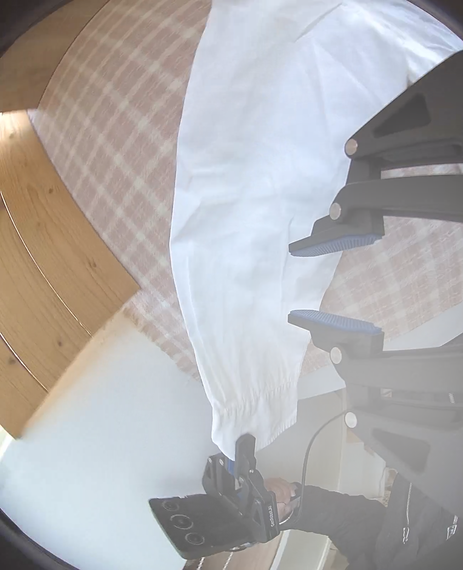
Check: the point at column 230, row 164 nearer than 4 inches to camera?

no

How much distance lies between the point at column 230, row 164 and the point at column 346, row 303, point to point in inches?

9.0

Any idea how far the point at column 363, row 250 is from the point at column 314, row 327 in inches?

7.4

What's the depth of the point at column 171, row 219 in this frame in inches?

10.9

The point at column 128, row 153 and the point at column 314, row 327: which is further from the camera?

point at column 128, row 153

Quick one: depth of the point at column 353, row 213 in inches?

2.7

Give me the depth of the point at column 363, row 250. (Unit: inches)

9.0

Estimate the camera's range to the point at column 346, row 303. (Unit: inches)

10.8

